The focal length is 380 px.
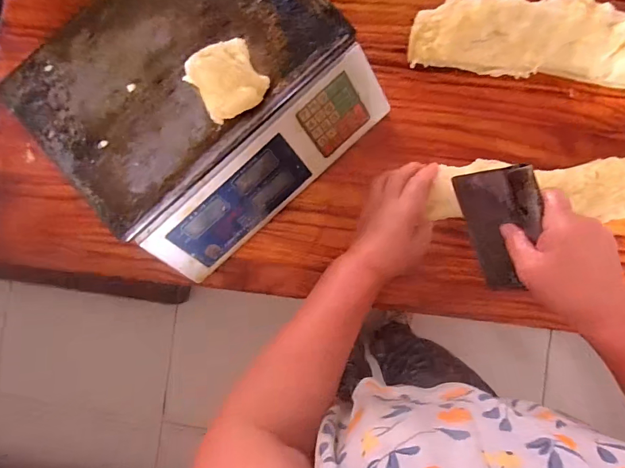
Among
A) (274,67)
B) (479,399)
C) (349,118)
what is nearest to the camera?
(479,399)

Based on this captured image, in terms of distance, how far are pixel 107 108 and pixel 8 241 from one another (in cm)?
31.5

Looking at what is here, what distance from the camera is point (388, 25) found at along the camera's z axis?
505 millimetres

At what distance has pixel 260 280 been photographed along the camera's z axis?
0.52 m

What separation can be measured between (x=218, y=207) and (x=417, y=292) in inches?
11.08

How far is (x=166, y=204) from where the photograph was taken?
0.42 meters

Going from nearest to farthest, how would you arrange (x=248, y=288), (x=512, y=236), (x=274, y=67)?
(x=512, y=236) → (x=274, y=67) → (x=248, y=288)

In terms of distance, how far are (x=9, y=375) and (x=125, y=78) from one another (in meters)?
1.70

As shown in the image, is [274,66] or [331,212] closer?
[274,66]

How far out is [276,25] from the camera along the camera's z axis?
16.04 inches

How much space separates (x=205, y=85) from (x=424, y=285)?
357 mm

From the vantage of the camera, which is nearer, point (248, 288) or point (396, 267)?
point (396, 267)

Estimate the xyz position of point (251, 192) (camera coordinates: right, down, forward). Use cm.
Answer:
(-7.6, -5.1, 47.4)

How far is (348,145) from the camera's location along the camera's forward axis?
49.2 centimetres

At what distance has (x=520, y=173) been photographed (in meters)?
0.33

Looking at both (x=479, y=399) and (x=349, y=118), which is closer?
(x=479, y=399)

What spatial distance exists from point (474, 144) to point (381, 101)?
133mm

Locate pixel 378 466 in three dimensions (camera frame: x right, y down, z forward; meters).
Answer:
(0.038, 0.135, 0.221)

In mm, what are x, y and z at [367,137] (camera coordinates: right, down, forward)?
(73, -126, 499)

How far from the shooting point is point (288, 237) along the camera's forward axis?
51.8 cm

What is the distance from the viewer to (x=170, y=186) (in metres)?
0.42

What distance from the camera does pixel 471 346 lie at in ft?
3.97

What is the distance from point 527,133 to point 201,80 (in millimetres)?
403
